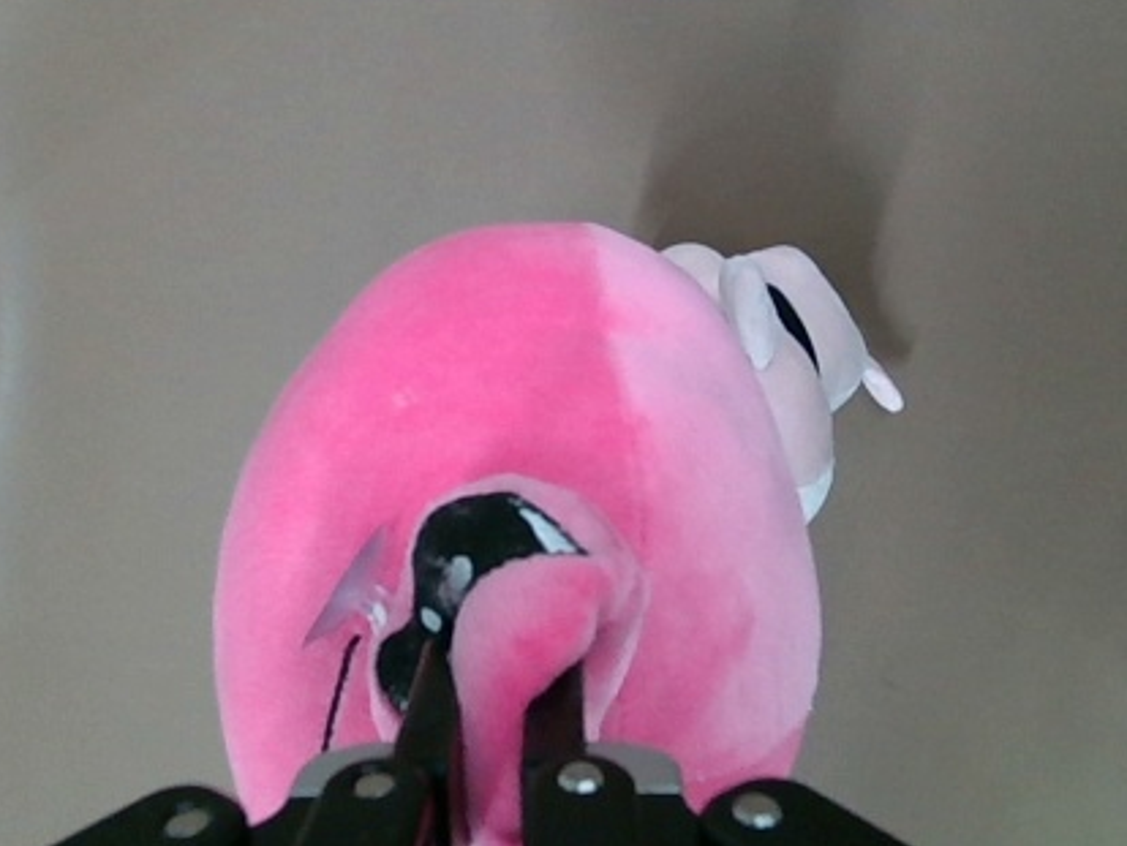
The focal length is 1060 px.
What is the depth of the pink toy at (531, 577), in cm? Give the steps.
Real size ≈ 10.6 cm
Edges: (239, 493), (817, 660)
Size in the image = √((817 − 239)² + (660 − 493)²) = 602 px
Distance = focal length × real size / size in the image = 1060 × 10.6 / 602 = 18.7 cm
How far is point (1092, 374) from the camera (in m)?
0.568
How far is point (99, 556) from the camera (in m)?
0.656
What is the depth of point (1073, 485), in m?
0.594
